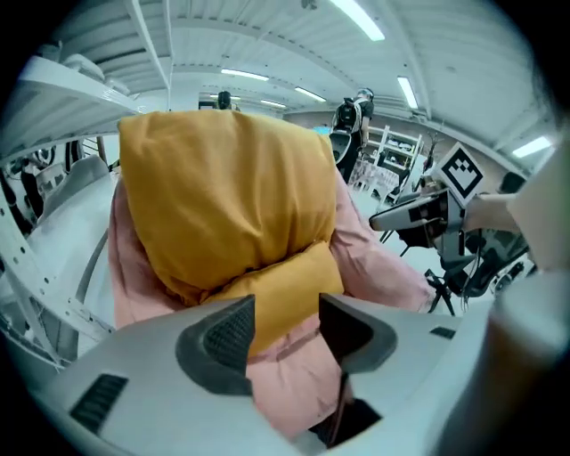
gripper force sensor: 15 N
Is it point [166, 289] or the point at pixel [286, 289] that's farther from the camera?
the point at pixel [286, 289]
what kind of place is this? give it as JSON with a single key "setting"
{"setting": "workshop or lab"}
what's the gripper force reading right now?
The gripper force sensor reads 15 N.
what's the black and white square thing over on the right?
a fiducial marker
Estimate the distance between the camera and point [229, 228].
approximately 0.188 meters
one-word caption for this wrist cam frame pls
Gripping
